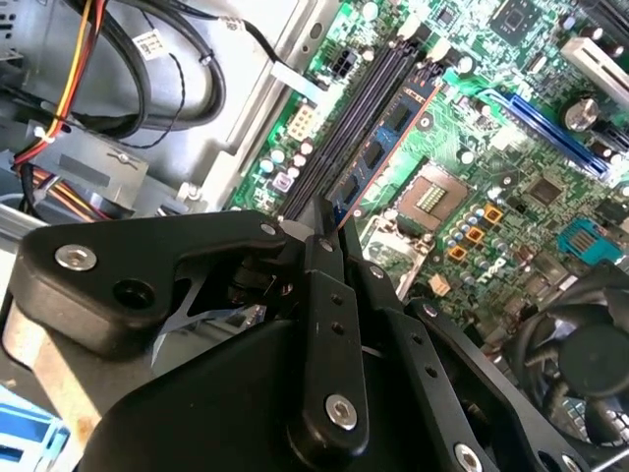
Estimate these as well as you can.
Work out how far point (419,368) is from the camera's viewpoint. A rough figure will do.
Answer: 3 in
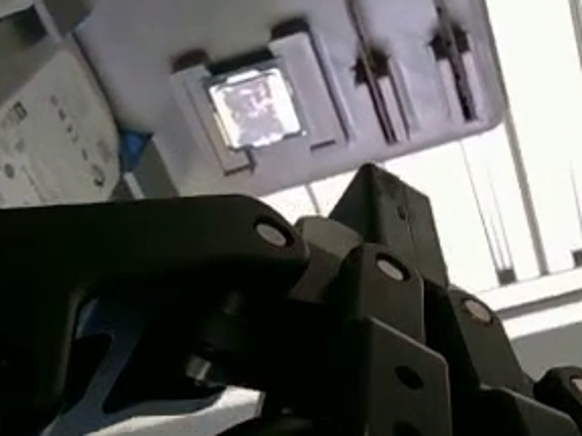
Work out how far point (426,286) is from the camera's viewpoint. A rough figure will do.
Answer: 5 in
